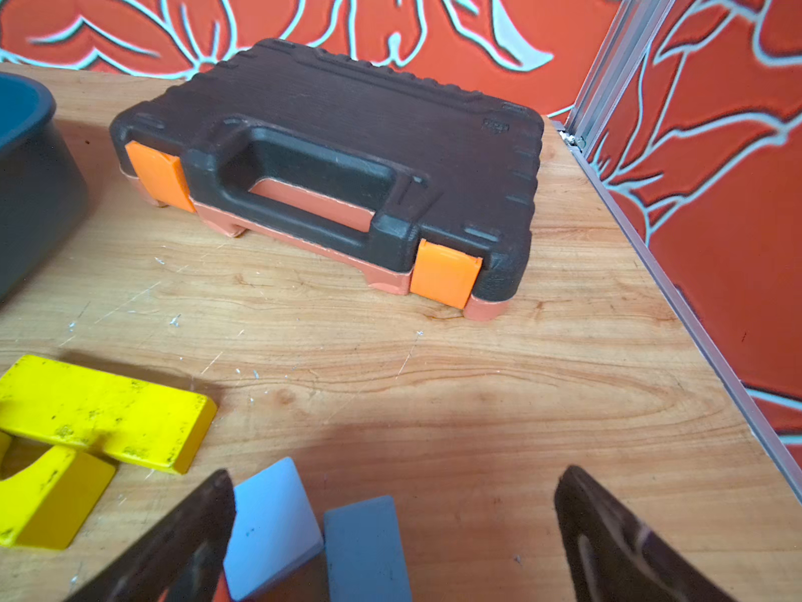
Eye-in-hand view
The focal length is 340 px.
To bring the tool in line with the blue bin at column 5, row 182, nudge it left.
Looking through the camera, the blue bin is about 16 centimetres away.
Measured sideways from the fingers, the position of the yellow block at column 143, row 423 is 11 centimetres to the left.
The yellow block at column 143, row 423 lies ahead of the gripper tips, along the gripper axis, by 4 centimetres.
